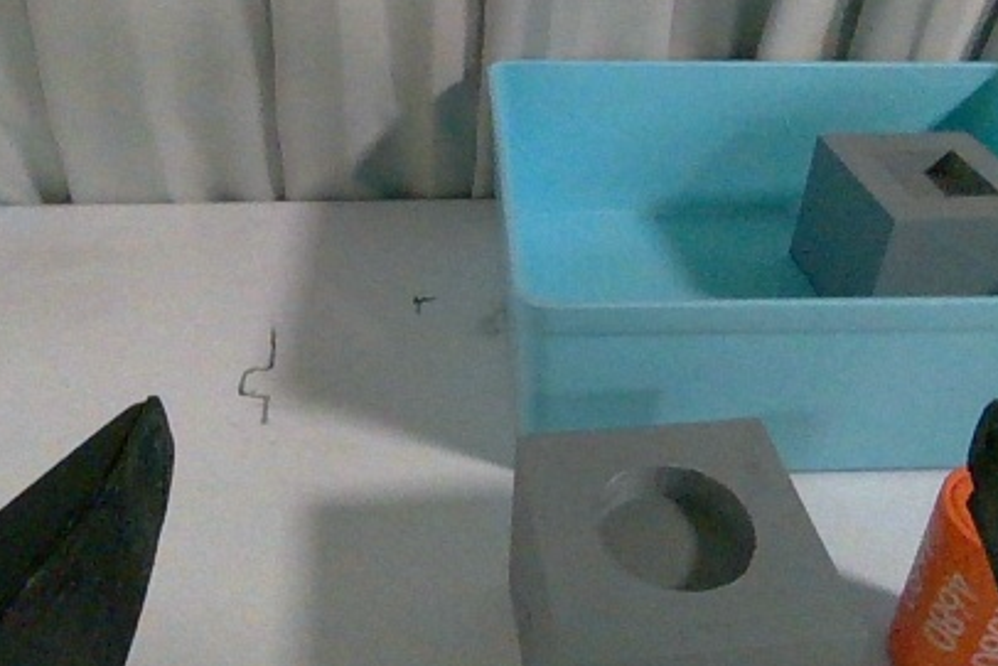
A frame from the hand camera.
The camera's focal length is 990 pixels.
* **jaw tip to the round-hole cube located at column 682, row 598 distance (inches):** 8.5
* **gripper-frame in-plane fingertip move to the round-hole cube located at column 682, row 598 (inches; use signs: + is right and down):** (2.2, 6.8)
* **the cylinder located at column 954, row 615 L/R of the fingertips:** right
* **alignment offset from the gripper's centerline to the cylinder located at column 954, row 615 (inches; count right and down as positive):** (6.0, 8.2)
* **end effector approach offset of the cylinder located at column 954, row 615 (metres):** 0.132
